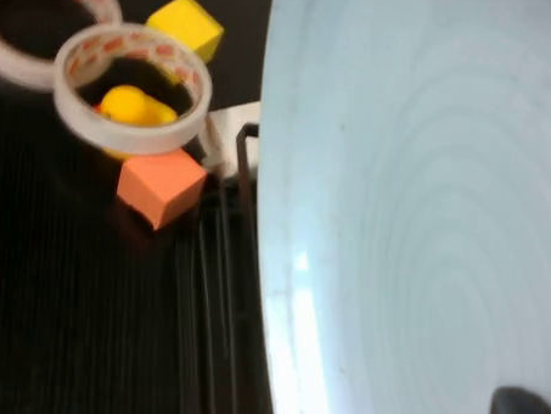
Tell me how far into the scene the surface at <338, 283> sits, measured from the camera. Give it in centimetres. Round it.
21 centimeters

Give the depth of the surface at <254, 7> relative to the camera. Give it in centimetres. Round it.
58 centimeters

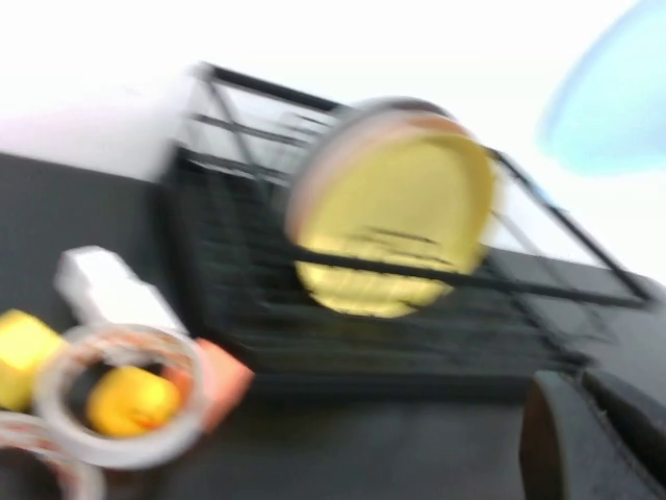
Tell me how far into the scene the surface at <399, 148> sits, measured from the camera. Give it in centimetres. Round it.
51 centimeters

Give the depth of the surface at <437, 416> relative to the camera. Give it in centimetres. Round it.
54 centimeters

